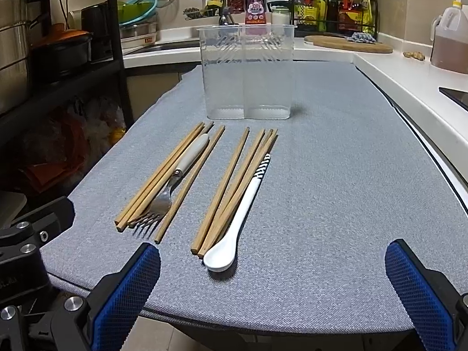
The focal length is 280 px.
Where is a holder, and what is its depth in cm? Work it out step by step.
Location: (246, 73)
Opposite edges: (202, 71), (292, 71)
Size in pixels = 292 − 202 = 90 px
Actual size ≈ 14.3 cm
Distance from the camera = focal length × actual size / size in pixels = 280 × 14.3 / 90 = 44.5 cm
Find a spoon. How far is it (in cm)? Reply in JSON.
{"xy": [235, 230], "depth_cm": 23.5}
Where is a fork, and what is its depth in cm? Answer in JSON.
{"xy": [167, 196], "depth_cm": 27.5}
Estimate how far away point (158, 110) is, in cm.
49.9
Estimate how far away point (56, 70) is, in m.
0.60
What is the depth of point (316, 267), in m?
0.20
